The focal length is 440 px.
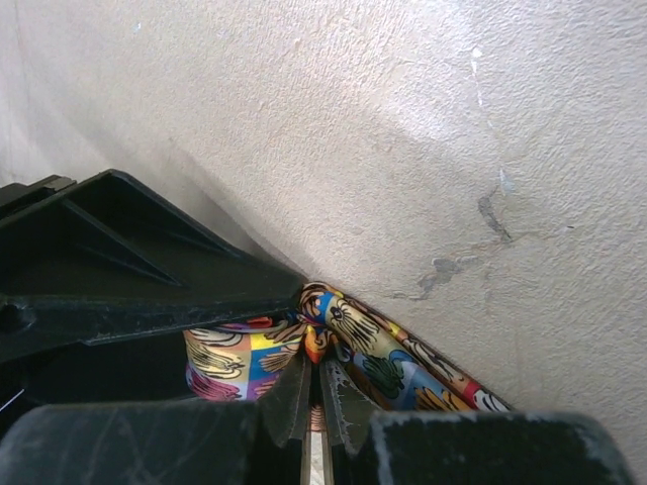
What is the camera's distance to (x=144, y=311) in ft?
0.401

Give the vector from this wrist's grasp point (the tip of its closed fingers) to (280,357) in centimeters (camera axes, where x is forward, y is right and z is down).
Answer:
(-0.7, -1.2, -0.1)

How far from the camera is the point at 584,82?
0.080 metres

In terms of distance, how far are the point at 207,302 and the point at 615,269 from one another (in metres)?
0.103

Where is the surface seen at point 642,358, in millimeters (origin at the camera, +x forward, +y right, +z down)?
(88, 65, 24)

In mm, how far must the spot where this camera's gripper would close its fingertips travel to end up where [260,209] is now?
55

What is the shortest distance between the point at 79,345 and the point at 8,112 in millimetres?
255

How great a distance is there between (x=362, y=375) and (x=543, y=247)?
6.5cm

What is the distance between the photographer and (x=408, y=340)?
12.6 centimetres

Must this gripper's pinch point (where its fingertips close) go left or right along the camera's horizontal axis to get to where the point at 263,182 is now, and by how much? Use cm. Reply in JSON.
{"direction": "left", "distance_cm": 1.9}

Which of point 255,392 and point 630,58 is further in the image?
point 255,392

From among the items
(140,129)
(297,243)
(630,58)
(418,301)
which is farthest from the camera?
(140,129)

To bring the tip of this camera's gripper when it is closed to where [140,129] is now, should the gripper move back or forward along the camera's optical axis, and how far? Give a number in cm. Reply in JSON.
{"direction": "forward", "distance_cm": 5.3}

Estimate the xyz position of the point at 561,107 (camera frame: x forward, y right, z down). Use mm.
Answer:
(84, 46, -26)

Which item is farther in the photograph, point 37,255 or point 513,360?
point 37,255

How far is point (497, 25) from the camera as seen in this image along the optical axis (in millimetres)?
87

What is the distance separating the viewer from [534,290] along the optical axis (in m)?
0.099

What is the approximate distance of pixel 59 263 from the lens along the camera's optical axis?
133 millimetres

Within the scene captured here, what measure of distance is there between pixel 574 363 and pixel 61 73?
270 millimetres

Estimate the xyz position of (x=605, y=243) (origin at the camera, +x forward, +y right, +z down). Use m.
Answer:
(0.086, 0.056, 0.000)

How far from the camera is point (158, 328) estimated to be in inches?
4.96

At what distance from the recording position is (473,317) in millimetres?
112

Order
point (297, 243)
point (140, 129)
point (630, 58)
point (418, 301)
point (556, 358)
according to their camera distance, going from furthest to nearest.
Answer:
point (140, 129), point (297, 243), point (418, 301), point (556, 358), point (630, 58)

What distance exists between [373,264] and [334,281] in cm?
1.9

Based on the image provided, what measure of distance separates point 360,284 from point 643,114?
8.3cm

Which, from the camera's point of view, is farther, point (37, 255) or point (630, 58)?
point (37, 255)

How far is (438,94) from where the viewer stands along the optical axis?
0.100 m
